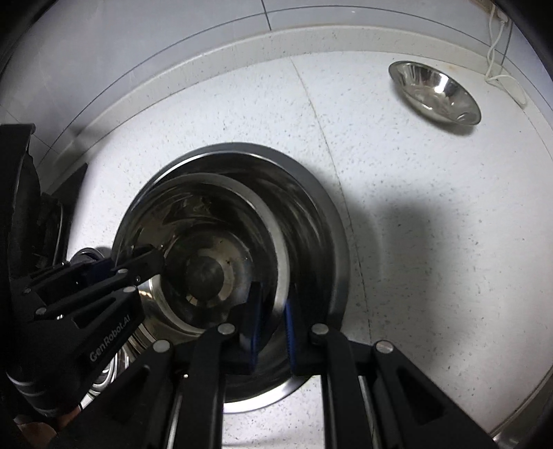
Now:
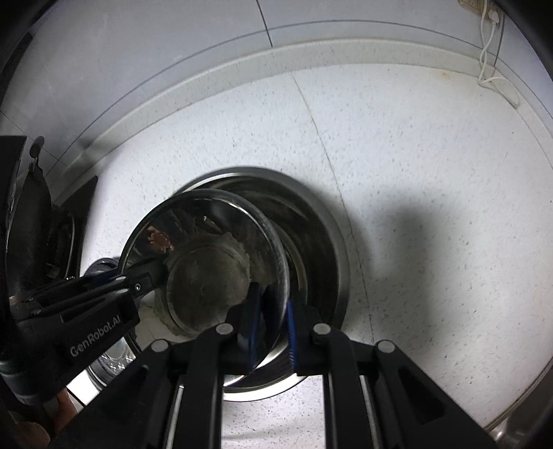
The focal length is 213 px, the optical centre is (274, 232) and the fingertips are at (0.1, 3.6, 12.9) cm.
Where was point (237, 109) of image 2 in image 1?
[231, 92]
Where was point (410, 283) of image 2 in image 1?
[415, 285]
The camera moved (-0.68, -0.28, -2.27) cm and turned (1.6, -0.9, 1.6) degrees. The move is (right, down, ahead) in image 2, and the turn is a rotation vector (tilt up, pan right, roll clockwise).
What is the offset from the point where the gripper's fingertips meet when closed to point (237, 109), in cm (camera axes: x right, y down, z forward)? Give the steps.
Same point in image 1: (231, 92)
Lens distortion: too large to triangulate
Depth by eye ~ 26.6 cm
Right of the camera ~ -5.2 cm
Down from the camera ~ -17.7 cm
Offset = (right, down, depth) - fingertips = (-5.2, -17.7, 26.6) - (0.1, 3.6, 12.9) = (-5.3, -21.3, 13.7) cm
If I closed now, would that point be between the fingertips? no
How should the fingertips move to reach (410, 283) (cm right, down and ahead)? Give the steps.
Same point in image 1: (415, 285)
Lens distortion: large, but it mostly cancels out here
Without the rotation = (415, 285) rotated by (-1.6, 0.9, -1.6) degrees = (422, 288)
Parallax in x = 422 - 410 = 12 px
Pixels from centre = 422 - 274 = 148 px
Depth = (focal length * move right - pixels from centre * move ahead) / parallax = (213 * (-0.68) - 148 * (-2.27)) / 12 = (-144.84 - (-335.96)) / 12 = 191.12 / 12 = 15.9 cm
Right of the camera ~ 12.3 cm
Down from the camera ~ 4.6 cm
Offset = (right, down, depth) - fingertips = (12.3, 4.6, 15.9) - (0.1, 3.6, 12.9) = (12.2, 1.0, 3.0) cm
If I closed now, would that point be between the fingertips? no
